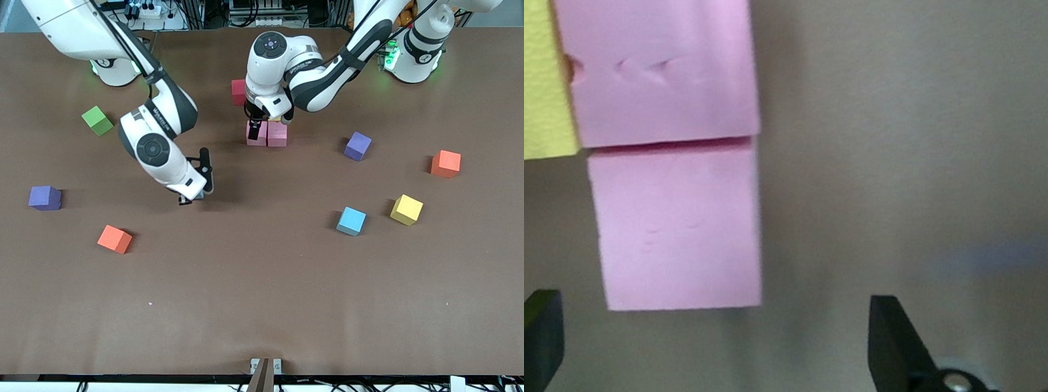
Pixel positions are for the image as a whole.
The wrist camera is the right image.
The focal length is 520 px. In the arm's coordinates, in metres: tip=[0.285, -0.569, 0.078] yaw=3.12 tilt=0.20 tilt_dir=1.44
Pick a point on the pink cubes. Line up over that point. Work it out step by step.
Pink cubes: pixel (679, 226)
Spot straight below the gripper: (723, 274)
Error right in the image ≈ -0.014 m
Error up in the image ≈ 0.019 m
Image right, in the arm's axes = (cos(yaw), sin(yaw)) = (cos(3.12), sin(3.12)) = (-1.000, 0.022)
Image up, in the arm's axes = (-sin(yaw), cos(yaw)) = (-0.022, -1.000)
Move = error right × image right + error up × image up = -0.014 × (-1.000, 0.022) + 0.019 × (-0.022, -1.000) = (0.014, -0.019) m
Target = tip + move = (0.285, -0.569) + (0.014, -0.019) = (0.299, -0.588) m
Length of the move = √(0.014² + (-0.019)²) = 0.024 m
Lined up already (within 0.02 m)? 0.024 ≥ 0.02, so no
